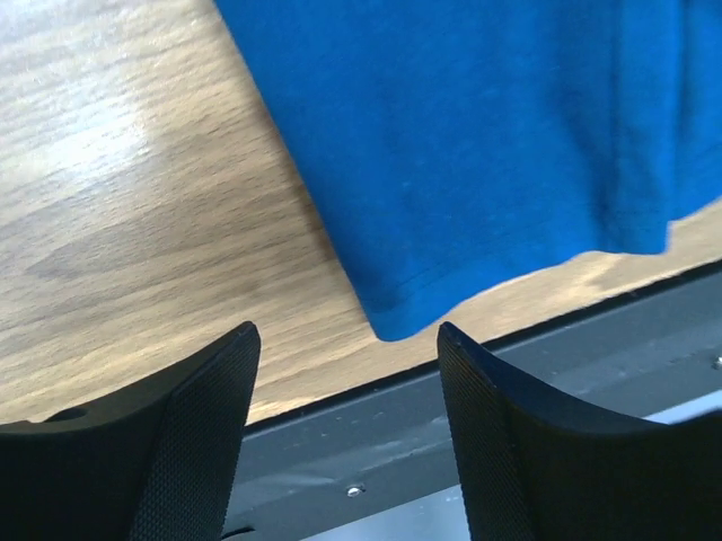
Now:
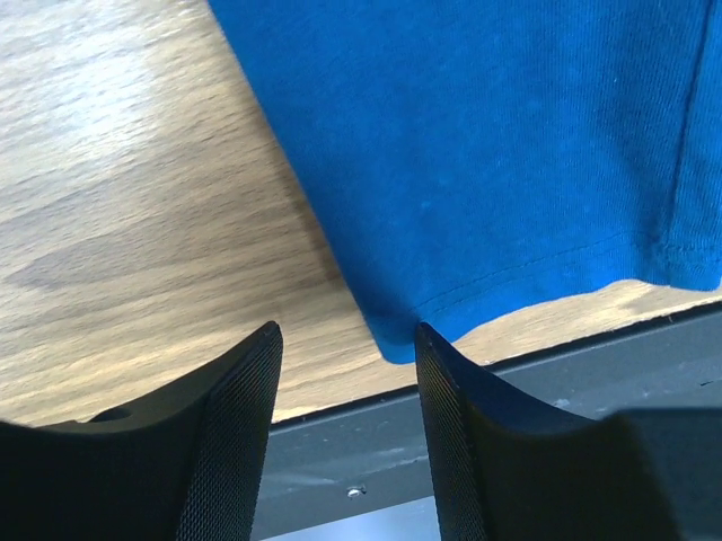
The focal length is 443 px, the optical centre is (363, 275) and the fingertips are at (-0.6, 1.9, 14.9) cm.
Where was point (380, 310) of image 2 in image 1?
[371, 289]
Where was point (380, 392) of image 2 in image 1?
[373, 380]
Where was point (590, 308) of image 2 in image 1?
[560, 285]
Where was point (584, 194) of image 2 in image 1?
[543, 170]
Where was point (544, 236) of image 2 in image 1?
[512, 211]
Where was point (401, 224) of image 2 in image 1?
[386, 204]
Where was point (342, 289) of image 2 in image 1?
[336, 270]
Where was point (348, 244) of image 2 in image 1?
[338, 225]
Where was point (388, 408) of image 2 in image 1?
[382, 398]
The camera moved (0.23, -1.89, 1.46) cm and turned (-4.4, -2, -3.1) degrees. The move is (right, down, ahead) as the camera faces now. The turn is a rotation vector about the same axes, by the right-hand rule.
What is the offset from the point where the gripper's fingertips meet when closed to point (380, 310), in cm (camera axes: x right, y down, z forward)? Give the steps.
Same point in image 1: (371, 289)
Lens distortion: small
With the camera's turn undone = (371, 289) rotated by (4.4, 2, 3.1) degrees = (387, 256)
Parallax in y = 256 − 310 = -54 px
Pixels from centre = 256 − 275 = -19 px
Depth = (focal length × move down − pixels from centre × move ahead) / parallax = (443 × (-1.89) − (-19) × 1.46) / (-54) = (-837.27 − (-27.74)) / (-54) = -809.53 / (-54) = 15.0 cm
Right of the camera = (x − centre x) × depth / focal length = (380 − 363) × 15.0 / 443 = 0.6 cm
Down from the camera = (y − centre y) × depth / focal length = (310 − 275) × 15.0 / 443 = 1.2 cm
Offset = (right, down, depth) − fingertips = (0.6, 1.2, 15.0) − (-0.6, 1.9, 14.9) = (1.2, -0.7, 0.1) cm
Between the fingers? maybe
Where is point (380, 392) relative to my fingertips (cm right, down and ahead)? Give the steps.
Same point in image 1: (373, 380)
Lens distortion: small
With the camera's turn undone = (373, 380) rotated by (4.4, 2, 3.1) degrees = (384, 346)
Parallax in y = 346 − 392 = -46 px
Pixels from centre = 346 − 275 = 71 px
Depth = (focal length × move down − pixels from centre × move ahead) / parallax = (443 × (-1.89) − 71 × 1.46) / (-46) = (-837.27 − 103.66) / (-46) = -940.93 / (-46) = 20.5 cm
Right of the camera = (x − centre x) × depth / focal length = (380 − 363) × 20.5 / 443 = 0.8 cm
Down from the camera = (y − centre y) × depth / focal length = (392 − 275) × 20.5 / 443 = 5.4 cm
Offset = (right, down, depth) − fingertips = (0.8, 5.4, 20.5) − (-0.6, 1.9, 14.9) = (1.4, 3.5, 5.6) cm
Between the fingers? no
